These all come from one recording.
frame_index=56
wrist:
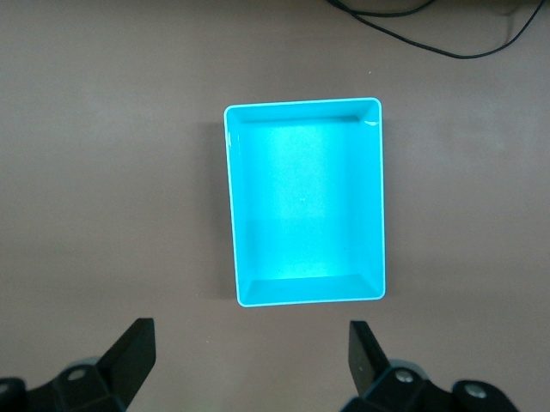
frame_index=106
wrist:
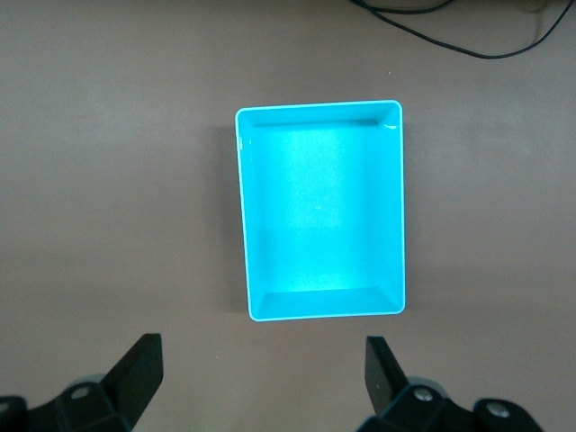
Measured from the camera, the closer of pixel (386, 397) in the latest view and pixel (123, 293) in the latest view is pixel (386, 397) in the latest view.
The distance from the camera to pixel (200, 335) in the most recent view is 64.5cm.
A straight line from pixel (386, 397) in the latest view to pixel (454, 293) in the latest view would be 59.0cm long.
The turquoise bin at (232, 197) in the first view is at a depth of 50.3cm.
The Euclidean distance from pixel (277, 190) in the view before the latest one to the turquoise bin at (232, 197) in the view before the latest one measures 13.1cm.
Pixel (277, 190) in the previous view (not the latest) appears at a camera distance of 61.4cm.
